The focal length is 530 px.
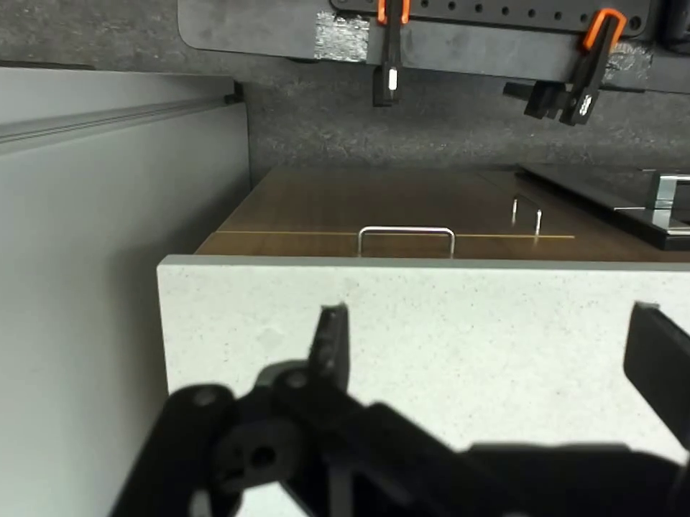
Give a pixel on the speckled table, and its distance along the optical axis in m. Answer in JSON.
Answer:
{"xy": [482, 352], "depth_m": 0.495}

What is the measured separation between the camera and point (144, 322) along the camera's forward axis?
649 millimetres

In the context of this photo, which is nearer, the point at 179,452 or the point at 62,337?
the point at 179,452

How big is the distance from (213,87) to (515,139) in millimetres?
742

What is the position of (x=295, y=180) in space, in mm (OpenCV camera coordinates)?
(-97, -154, 1049)

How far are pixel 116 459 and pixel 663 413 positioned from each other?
0.577 metres

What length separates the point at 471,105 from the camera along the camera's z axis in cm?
127.7

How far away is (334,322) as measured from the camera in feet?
0.479

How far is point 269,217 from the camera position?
0.717 m

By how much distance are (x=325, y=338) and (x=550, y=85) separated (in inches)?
20.27

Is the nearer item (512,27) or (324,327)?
(324,327)

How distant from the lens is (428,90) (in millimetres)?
1267

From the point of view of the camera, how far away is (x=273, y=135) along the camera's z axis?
131.6 cm

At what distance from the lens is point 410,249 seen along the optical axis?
56.1 centimetres

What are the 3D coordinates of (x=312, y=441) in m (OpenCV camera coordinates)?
(-0.006, 0.036, 0.103)

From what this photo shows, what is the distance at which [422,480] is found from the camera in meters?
0.079

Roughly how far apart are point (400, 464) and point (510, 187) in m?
0.969

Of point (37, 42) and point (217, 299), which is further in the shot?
point (37, 42)
